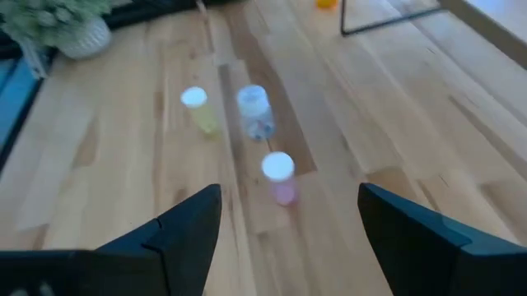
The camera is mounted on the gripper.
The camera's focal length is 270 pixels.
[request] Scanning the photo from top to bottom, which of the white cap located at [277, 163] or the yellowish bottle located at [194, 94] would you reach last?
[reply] the white cap
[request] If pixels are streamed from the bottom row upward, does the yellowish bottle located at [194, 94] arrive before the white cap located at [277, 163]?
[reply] no
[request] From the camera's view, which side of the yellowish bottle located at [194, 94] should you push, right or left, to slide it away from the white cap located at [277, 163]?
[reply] right
